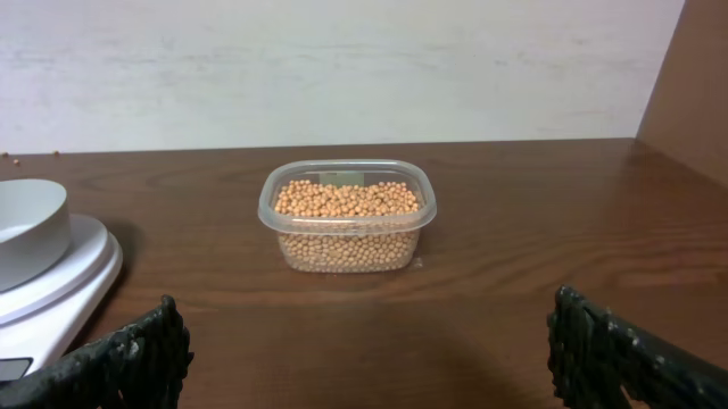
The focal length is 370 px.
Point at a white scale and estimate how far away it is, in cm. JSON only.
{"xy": [47, 306], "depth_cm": 28.5}
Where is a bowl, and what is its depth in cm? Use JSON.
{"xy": [34, 208], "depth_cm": 33.1}
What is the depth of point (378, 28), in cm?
52.9
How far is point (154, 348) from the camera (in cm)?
8.5
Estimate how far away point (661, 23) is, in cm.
56.0
